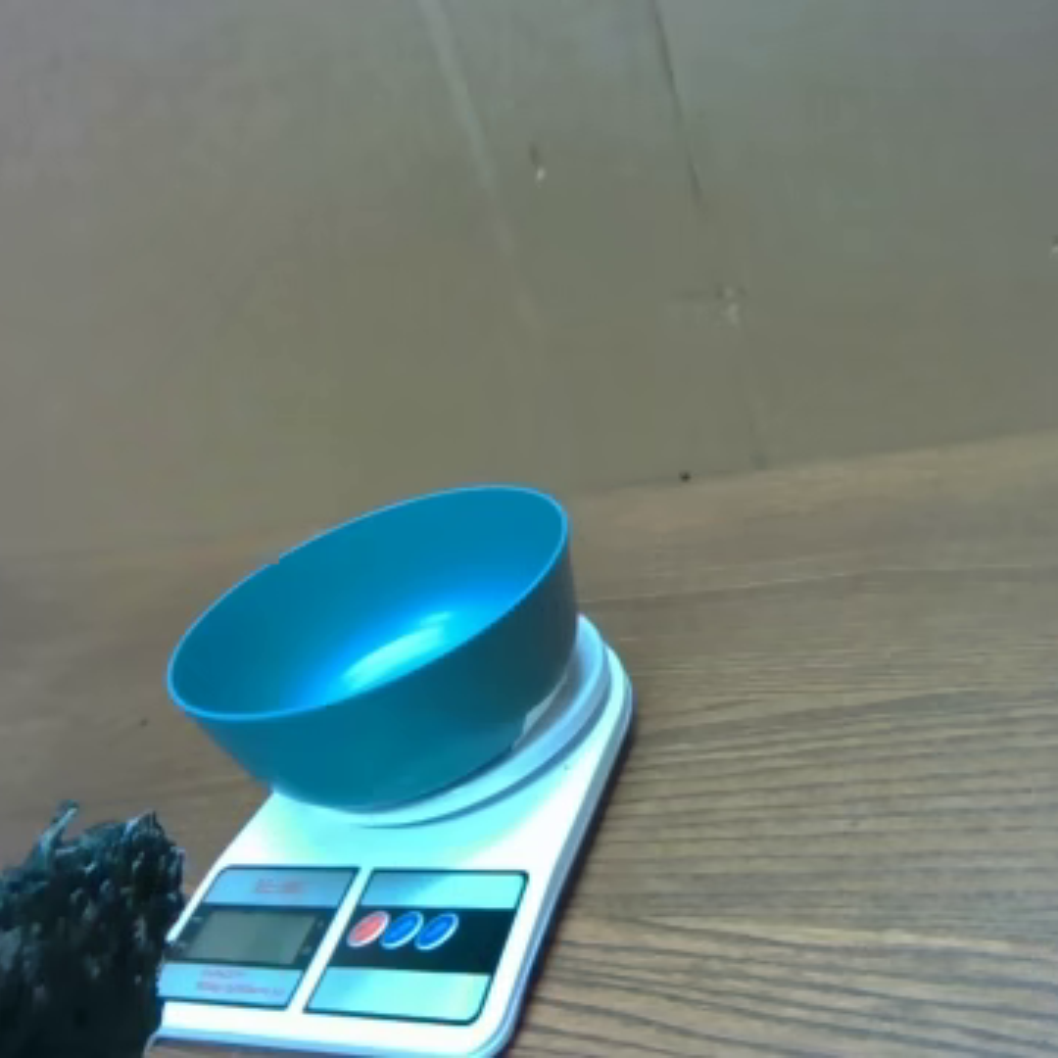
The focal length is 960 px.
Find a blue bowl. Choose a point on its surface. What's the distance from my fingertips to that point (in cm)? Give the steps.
Where the fingertips would meet: at (645, 875), depth ~ 9.5 cm
Blue bowl: at (351, 645), depth ~ 45.7 cm
Forward = object depth - fingertip depth = 45.7 - 9.5 = 36.2 cm
Right of the fingertips ~ -14.2 cm
Down from the fingertips ~ 2.3 cm
Distance = sqrt(forward**2 + right**2 + down**2) = sqrt(36.2**2 + (-14.2)**2 + 2.3**2) = 39.0 cm
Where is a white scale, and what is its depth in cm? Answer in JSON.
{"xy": [357, 936], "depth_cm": 33.4}
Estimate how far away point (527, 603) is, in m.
0.344
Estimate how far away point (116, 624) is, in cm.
71.9
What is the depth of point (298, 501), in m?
0.787
